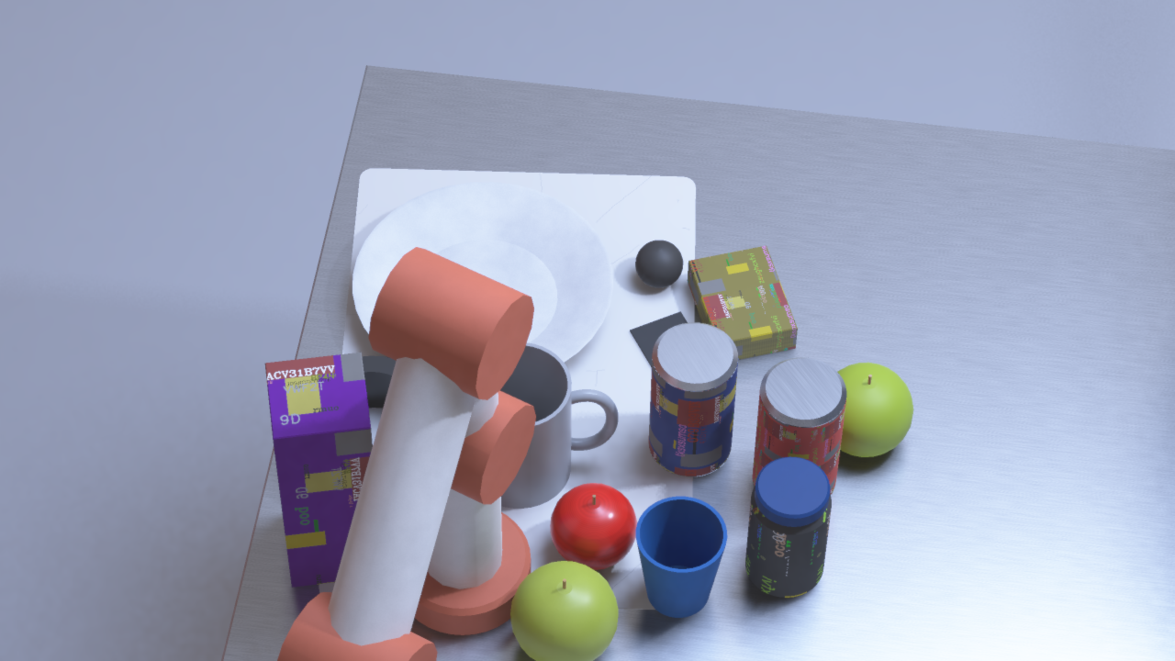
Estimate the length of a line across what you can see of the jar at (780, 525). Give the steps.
Actual size ≈ 5.9 cm
Edge pixels: (749, 523), (828, 530)
Apparent size = √((828 − 749)² + (530 − 523)²) = 79 px
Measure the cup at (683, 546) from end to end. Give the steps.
Actual size ≈ 9.0 cm
Edge pixels: (674, 497), (696, 611)
Apparent size = √((696 − 674)² + (611 − 497)²) = 116 px
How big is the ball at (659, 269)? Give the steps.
Actual size ≈ 3.9 cm
Edge pixels: (659, 240), (659, 287)
Apparent size = 287 − 240 = 47 px
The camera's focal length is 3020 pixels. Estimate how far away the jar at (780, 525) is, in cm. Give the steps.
Depth = focal length × actual size ÷ apparent size = 3020 × 5.9 ÷ 79 = 225.5 cm
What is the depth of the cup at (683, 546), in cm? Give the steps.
Depth = focal length × actual size ÷ apparent size = 3020 × 9.0 ÷ 116 = 234.3 cm
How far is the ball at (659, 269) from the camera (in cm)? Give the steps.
Depth = focal length × actual size ÷ apparent size = 3020 × 3.9 ÷ 47 = 250.6 cm
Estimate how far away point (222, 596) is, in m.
3.09
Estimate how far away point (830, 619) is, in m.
2.31
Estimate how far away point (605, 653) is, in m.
2.29
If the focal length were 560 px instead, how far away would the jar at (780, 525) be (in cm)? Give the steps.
Depth = focal length × actual size ÷ apparent size = 560 × 5.9 ÷ 79 = 41.8 cm
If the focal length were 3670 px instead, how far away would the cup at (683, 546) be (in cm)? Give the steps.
Depth = focal length × actual size ÷ apparent size = 3670 × 9.0 ÷ 116 = 284.7 cm
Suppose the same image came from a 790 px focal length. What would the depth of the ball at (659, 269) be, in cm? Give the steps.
Depth = focal length × actual size ÷ apparent size = 790 × 3.9 ÷ 47 = 65.6 cm
